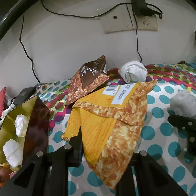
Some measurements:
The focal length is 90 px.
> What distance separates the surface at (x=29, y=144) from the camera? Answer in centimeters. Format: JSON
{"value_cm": 9.6}
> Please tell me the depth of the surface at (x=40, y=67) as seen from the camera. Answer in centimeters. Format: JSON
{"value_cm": 29.8}
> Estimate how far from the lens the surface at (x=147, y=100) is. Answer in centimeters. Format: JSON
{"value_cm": 16.2}
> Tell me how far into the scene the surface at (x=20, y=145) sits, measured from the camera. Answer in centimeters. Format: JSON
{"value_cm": 11.5}
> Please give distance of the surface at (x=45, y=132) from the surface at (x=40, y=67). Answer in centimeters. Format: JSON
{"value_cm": 26.7}
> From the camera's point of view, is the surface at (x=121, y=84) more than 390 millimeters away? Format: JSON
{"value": false}
